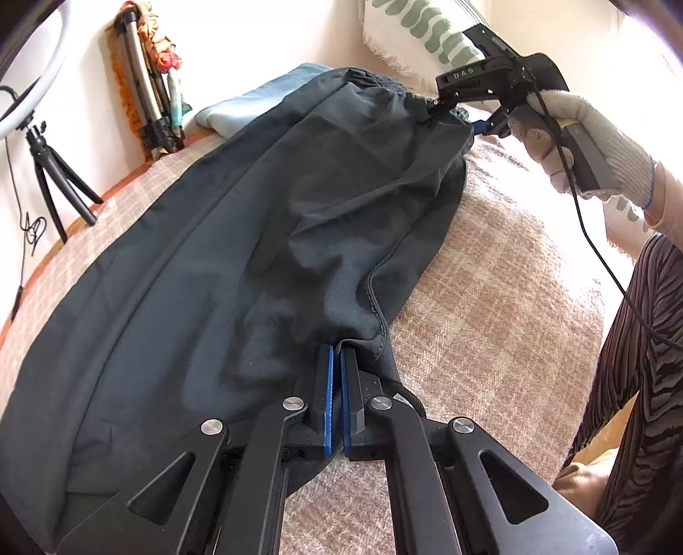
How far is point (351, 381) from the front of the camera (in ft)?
0.29

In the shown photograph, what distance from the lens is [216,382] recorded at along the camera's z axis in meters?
0.13

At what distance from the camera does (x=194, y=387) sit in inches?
4.88

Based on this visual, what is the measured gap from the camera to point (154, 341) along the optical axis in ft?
0.45

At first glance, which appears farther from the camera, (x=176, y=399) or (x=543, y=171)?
(x=543, y=171)

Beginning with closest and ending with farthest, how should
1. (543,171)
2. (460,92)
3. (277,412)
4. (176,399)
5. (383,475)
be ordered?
(277,412) → (383,475) → (176,399) → (460,92) → (543,171)

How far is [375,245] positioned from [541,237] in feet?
0.52

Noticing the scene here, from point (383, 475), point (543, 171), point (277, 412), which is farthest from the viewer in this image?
point (543, 171)

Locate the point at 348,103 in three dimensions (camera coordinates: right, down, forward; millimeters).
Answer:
(13, -196, 237)

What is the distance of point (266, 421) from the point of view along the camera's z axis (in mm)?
67

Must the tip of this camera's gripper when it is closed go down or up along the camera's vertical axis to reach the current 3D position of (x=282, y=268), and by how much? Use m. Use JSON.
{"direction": "up", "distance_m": 0.044}

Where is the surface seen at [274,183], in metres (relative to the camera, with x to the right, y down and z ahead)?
(-0.051, -0.081, 0.200)

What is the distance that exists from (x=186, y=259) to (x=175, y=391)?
0.305 ft

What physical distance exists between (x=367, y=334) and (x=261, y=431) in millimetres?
74

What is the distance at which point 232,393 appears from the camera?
125 mm

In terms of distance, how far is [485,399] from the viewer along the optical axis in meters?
0.11

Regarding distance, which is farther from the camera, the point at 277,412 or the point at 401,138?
the point at 401,138

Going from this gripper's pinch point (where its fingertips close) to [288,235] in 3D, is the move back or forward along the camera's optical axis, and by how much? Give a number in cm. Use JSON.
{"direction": "forward", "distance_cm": 3.8}

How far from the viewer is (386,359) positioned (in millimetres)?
120

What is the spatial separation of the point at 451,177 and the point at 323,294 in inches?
6.36

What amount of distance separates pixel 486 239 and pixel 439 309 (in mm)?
80

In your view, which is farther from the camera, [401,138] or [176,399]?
[401,138]

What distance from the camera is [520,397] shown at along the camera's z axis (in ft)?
0.36

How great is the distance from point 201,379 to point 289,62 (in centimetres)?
62.9

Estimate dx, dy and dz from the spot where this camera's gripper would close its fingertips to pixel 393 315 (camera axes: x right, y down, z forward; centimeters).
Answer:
(3.1, -1.7, 1.1)

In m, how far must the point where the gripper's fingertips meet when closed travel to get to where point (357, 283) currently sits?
0.04

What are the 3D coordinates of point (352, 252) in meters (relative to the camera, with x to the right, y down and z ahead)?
(0.009, -0.018, 0.156)
